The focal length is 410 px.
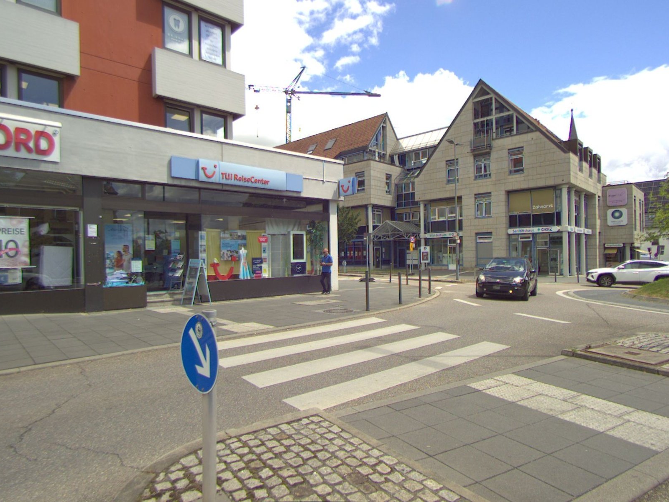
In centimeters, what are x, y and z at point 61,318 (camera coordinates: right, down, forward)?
(-627, 149, 913)

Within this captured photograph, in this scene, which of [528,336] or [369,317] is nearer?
[528,336]

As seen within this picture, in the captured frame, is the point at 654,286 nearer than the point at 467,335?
No

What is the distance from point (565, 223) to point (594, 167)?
35.3 feet

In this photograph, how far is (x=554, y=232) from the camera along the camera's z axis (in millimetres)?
39417

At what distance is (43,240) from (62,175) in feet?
11.5

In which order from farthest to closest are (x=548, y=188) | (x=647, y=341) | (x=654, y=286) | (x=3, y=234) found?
1. (x=548, y=188)
2. (x=654, y=286)
3. (x=3, y=234)
4. (x=647, y=341)

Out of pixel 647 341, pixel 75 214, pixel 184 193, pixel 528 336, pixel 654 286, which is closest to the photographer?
pixel 647 341

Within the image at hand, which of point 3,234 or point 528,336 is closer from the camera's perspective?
point 528,336

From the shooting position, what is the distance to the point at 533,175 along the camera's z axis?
34.6 meters

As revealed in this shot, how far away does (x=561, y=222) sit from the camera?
110ft

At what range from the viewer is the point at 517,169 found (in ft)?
116

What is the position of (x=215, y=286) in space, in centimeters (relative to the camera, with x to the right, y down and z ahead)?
(-384, 111, 1309)

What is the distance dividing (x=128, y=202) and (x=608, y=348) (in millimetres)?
11334

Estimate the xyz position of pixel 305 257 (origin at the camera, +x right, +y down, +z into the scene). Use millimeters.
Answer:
(-1223, 245, 16978)

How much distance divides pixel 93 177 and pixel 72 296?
3.04 meters

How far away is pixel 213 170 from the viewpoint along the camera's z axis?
12.7 m

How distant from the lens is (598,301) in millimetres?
14450

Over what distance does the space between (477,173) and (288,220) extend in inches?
1069

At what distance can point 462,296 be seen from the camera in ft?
46.8

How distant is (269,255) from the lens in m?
15.7

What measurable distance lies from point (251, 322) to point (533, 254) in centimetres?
3316

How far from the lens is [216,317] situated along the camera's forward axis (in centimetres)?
938
